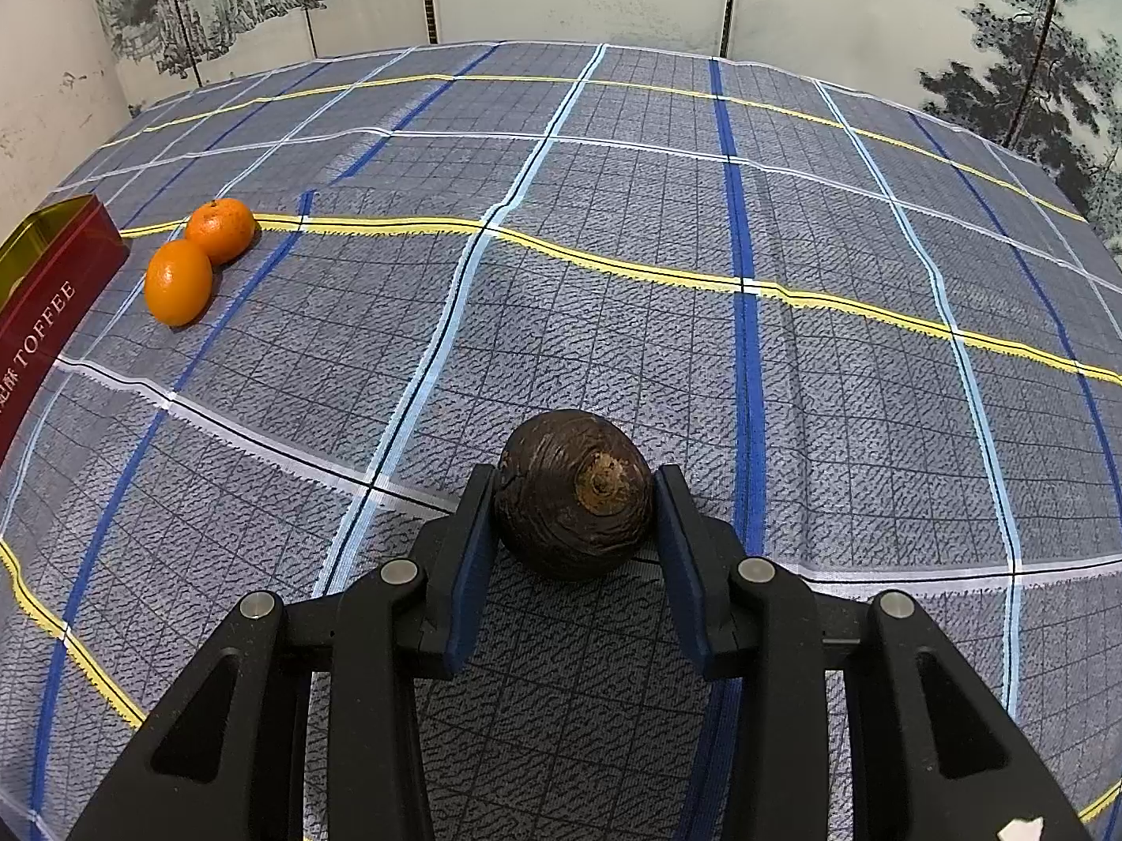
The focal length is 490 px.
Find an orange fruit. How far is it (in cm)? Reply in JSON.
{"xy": [181, 277], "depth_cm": 15.4}
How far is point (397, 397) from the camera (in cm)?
14.5
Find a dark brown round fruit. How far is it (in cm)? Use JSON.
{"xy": [576, 483], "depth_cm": 9.8}
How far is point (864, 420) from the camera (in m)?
0.136
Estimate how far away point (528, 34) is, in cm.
67.5
